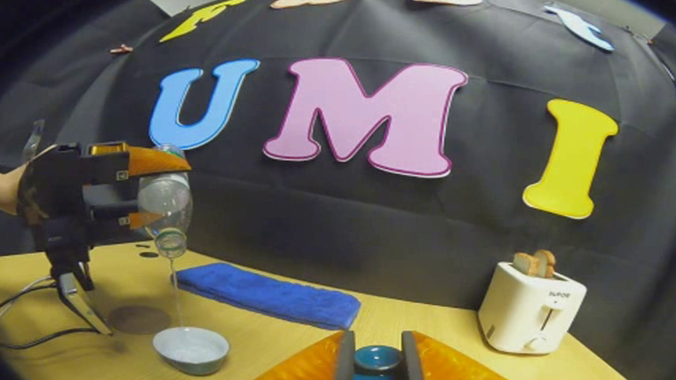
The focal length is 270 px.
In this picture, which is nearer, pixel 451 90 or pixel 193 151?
pixel 451 90

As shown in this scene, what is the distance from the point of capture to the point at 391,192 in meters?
0.511

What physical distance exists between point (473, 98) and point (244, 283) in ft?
2.020

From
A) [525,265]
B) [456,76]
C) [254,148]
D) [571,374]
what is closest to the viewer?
[571,374]

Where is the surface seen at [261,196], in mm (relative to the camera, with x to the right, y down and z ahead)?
(-169, 10, 580)

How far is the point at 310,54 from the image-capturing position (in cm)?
55.4

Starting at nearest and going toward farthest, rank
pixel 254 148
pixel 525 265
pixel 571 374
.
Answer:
pixel 571 374 → pixel 525 265 → pixel 254 148

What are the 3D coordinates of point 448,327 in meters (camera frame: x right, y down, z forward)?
(0.195, 0.272, 0.392)

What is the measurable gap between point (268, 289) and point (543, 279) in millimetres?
496

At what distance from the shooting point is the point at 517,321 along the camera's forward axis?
28.6 cm

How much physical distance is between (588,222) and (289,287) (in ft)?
2.245

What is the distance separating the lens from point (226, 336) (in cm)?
28.8

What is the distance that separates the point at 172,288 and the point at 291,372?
0.455 meters

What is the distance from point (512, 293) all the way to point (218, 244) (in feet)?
2.151

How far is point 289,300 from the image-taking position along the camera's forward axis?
1.399 ft

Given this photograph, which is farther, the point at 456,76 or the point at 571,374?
the point at 456,76

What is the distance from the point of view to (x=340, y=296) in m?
0.469

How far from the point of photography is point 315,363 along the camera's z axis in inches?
3.51

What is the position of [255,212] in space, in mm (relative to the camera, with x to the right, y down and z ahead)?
(-187, 50, 586)

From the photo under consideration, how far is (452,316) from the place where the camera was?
44.2cm

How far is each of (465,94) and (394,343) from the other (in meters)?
0.541

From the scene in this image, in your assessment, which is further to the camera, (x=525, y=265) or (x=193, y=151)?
(x=193, y=151)

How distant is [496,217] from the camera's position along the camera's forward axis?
0.462 meters
